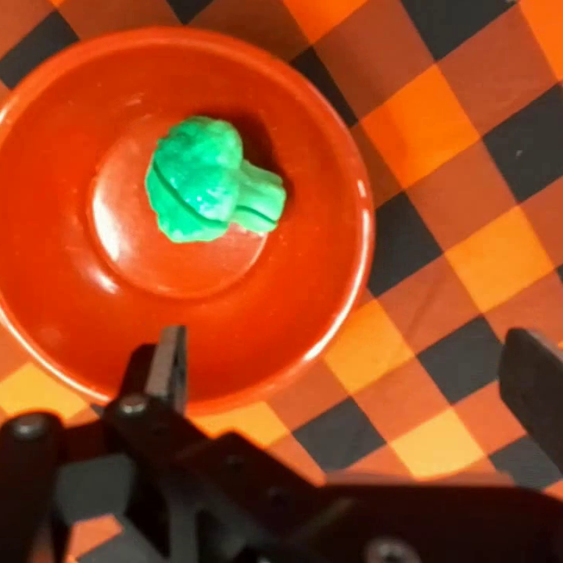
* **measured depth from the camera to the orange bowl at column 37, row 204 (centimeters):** 26.9
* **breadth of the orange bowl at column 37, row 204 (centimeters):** 16.3
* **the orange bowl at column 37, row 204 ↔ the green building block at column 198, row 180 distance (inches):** 3.5
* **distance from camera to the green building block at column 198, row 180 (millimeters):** 224
